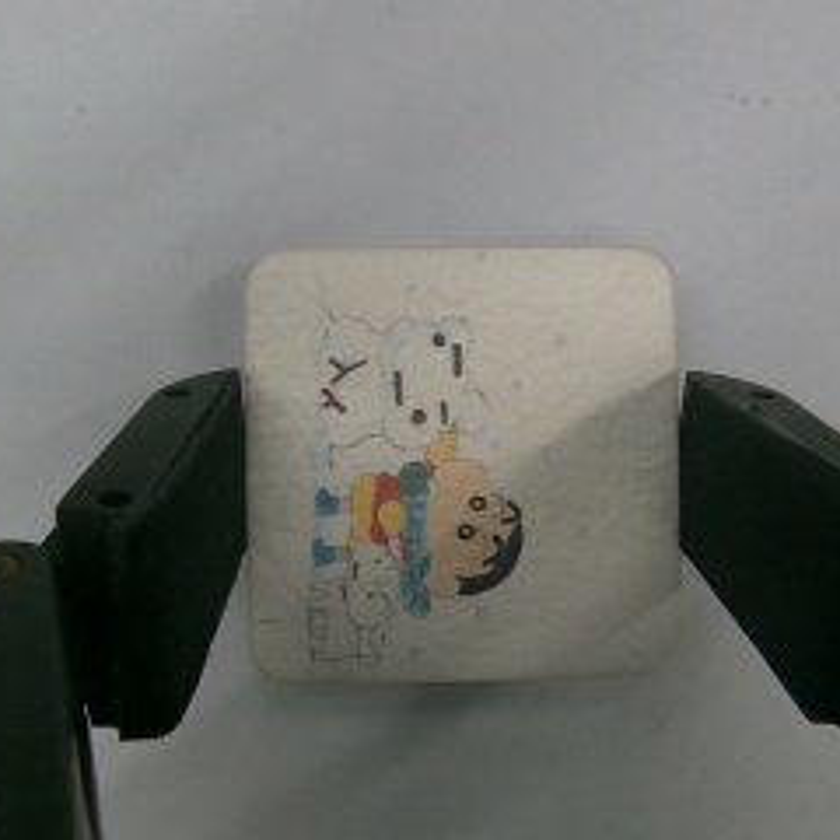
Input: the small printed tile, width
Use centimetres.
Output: Edge to edge, the small printed tile spans 5.1 centimeters.
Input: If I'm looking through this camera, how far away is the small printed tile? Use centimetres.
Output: The camera sees the small printed tile at a depth of 9.0 centimeters.
